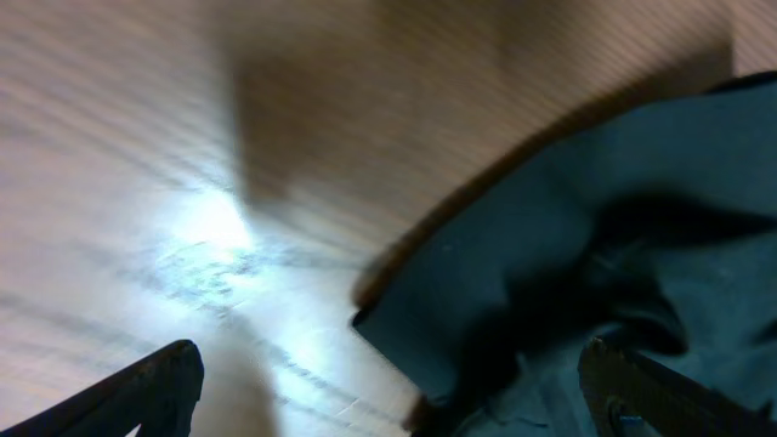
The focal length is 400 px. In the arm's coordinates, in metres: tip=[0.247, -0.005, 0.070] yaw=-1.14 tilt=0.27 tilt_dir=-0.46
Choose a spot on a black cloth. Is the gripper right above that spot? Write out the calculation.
Black cloth: pixel (613, 244)
Where the gripper would land: (348, 241)
Gap right in the picture ~ 0.134 m
Gap up in the picture ~ -0.009 m
Picture right, in the arm's axes = (cos(yaw), sin(yaw)) = (cos(-1.14), sin(-1.14)) = (0.418, -0.909)
Picture up, in the arm's axes = (-sin(yaw), cos(yaw)) = (0.909, 0.418)
Move = gap right * picture right + gap up * picture up = 0.134 * (0.418, -0.909) + (-0.009) * (0.909, 0.418) = (0.048, -0.126) m
Goal = tip + move = (0.247, -0.005) + (0.048, -0.126) = (0.295, -0.131) m
Length of the move = sqrt(0.048**2 + (-0.126)**2) = 0.135 m
Lined up (within 0.02 m)? 0.135 >= 0.02, so no
